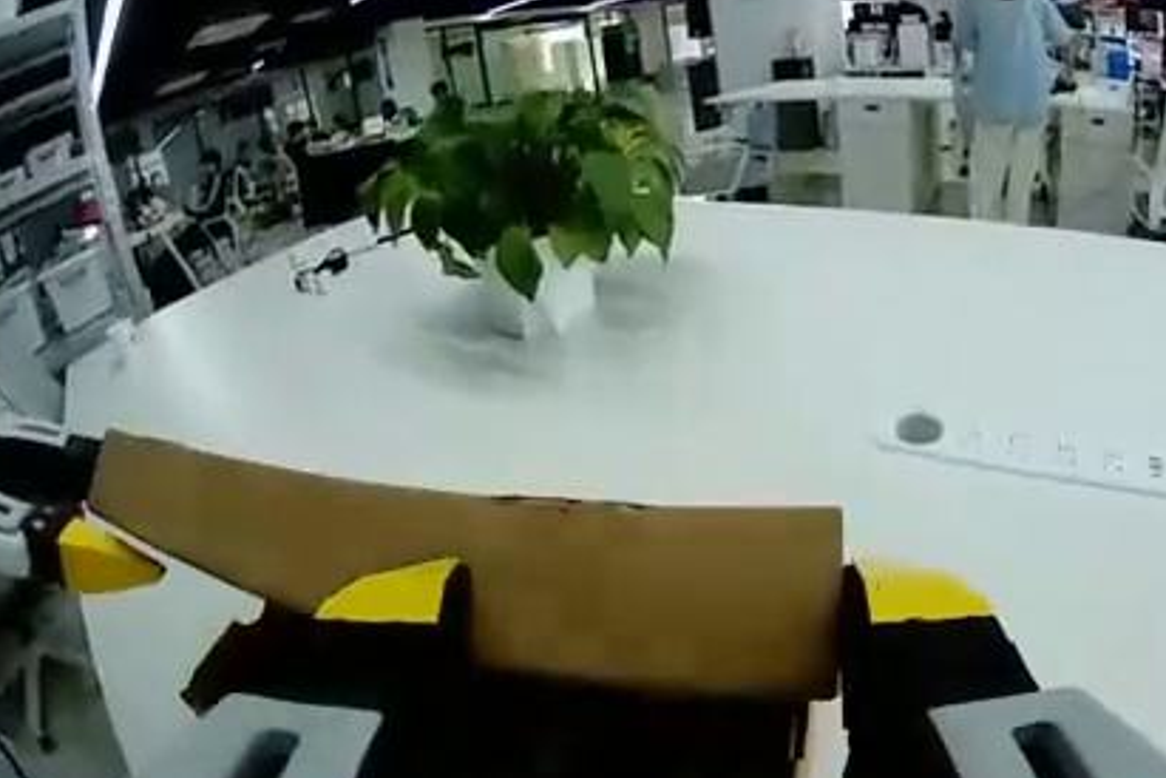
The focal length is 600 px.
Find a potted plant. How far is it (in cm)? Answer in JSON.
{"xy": [520, 191], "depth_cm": 59.4}
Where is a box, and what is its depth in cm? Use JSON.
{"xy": [653, 643], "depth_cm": 10.0}
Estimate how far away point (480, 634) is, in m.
0.104
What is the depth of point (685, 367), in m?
0.603
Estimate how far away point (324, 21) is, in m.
5.093
